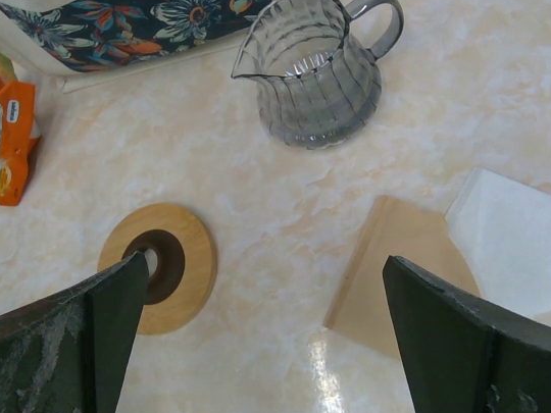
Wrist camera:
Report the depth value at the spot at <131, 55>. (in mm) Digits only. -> 401
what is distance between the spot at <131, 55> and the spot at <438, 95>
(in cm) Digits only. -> 30
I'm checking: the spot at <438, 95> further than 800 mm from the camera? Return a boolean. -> False
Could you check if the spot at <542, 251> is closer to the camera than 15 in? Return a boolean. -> True
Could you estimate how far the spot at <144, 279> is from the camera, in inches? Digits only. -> 6
